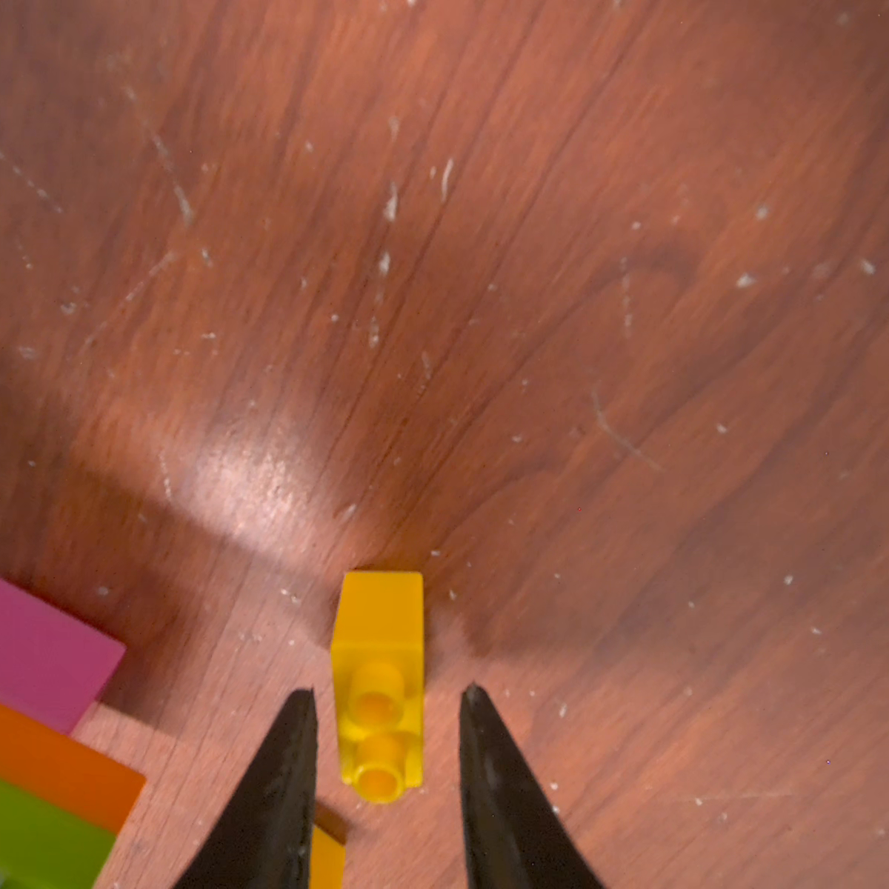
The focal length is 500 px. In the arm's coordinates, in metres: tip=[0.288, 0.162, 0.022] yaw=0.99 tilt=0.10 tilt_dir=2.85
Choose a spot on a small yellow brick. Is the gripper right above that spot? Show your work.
Small yellow brick: at (379, 638)
Going straight down, the gripper lands at: (394, 720)
Gap right in the picture ≈ -0.003 m
Gap up in the picture ≈ 0.021 m
Picture right, in the arm's axes = (cos(yaw), sin(yaw)) = (cos(0.99), sin(0.99)) = (0.549, 0.836)
Picture up, in the arm's axes = (-sin(yaw), cos(yaw)) = (-0.836, 0.549)
Move = gap right · picture right + gap up · picture up = -0.003 · (0.549, 0.836) + 0.021 · (-0.836, 0.549) = (-0.019, 0.009) m
New position = tip + move = (0.288, 0.162) + (-0.019, 0.009) = (0.269, 0.171) m
Distance to move = √((-0.019)² + 0.009²) = 0.021 m
Lined up (within 0.02 m)? 0.021 ≥ 0.02, so no
